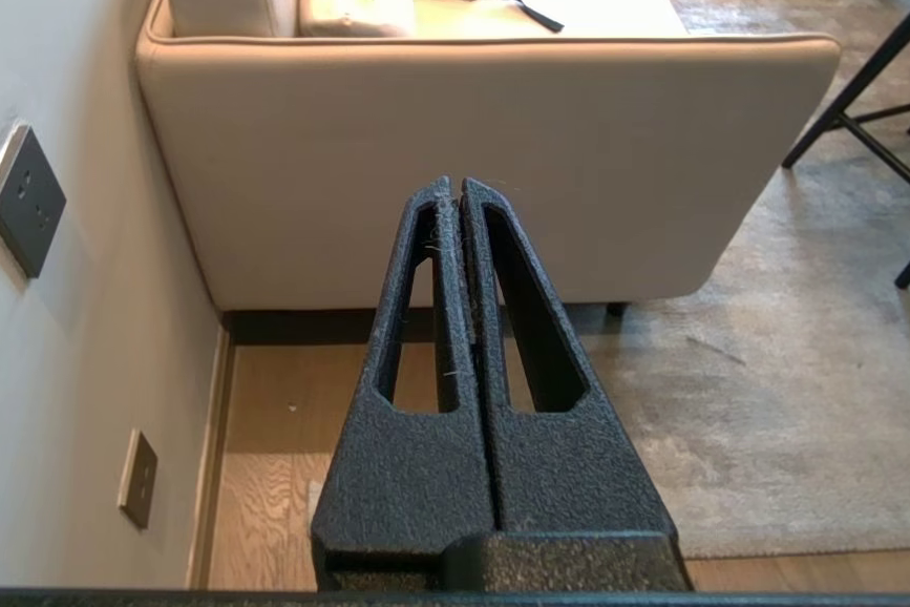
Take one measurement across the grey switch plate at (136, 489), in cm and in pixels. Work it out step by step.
Actual size ≈ 9.1 cm
Opposite edges: (132, 522), (143, 435)
Size in pixels = √((143 − 132)² + (522 − 435)²) = 88 px
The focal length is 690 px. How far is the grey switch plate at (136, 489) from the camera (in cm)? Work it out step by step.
Distance from the camera = focal length × actual size / size in pixels = 690 × 9.1 / 88 = 71.4 cm
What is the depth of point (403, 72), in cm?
78.4
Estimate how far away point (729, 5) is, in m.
2.042
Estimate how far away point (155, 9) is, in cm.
78.2
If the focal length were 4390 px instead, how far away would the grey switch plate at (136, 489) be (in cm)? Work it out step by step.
Distance from the camera = focal length × actual size / size in pixels = 4390 × 9.1 / 88 = 454.0 cm
